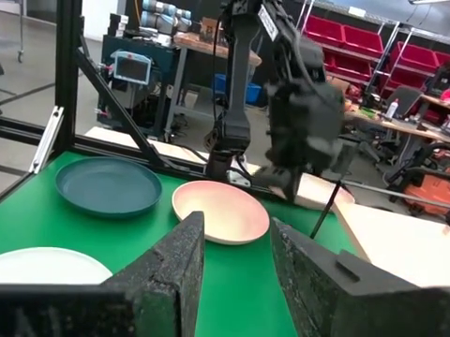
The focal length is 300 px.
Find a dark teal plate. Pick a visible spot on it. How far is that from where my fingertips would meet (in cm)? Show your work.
Where the fingertips would meet: pixel (233, 220), depth ~ 10.9 cm
Dark teal plate: pixel (107, 185), depth ~ 58.7 cm
Ahead = object depth - fingertip depth = 58.7 - 10.9 = 47.8 cm
Right of the fingertips ~ -19.9 cm
Down from the fingertips ~ 1.3 cm
Straight-line distance = sqrt(ahead**2 + right**2 + down**2) = sqrt(47.8**2 + (-19.9)**2 + 1.3**2) = 51.8 cm
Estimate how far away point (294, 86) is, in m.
0.46
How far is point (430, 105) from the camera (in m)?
3.37
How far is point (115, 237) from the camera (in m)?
0.48
